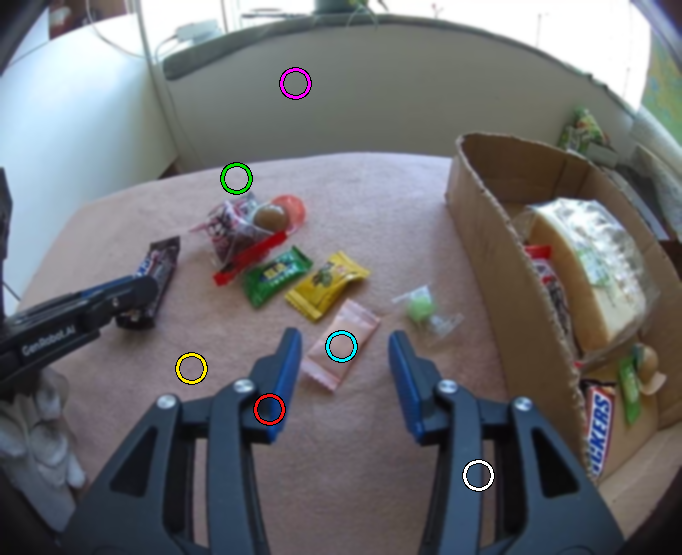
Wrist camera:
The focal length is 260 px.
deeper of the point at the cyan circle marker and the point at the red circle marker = the point at the cyan circle marker
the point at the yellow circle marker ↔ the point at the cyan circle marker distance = 0.091 m
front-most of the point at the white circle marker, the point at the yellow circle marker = the point at the white circle marker
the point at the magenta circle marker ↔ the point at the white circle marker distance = 0.674 m
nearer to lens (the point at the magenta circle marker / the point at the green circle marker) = the point at the green circle marker
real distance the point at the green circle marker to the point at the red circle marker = 0.246 m
